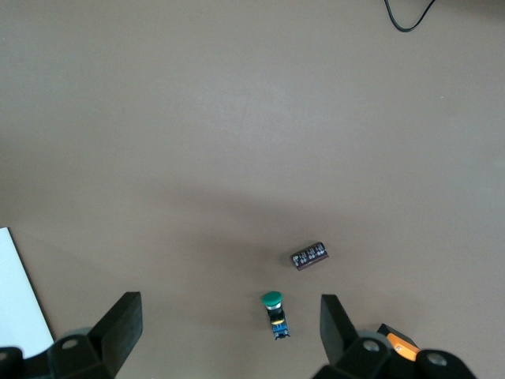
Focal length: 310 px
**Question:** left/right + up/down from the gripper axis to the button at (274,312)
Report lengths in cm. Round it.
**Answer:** The gripper should go 5 cm right and 20 cm down.

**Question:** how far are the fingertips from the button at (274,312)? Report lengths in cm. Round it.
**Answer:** My estimate: 42 cm.

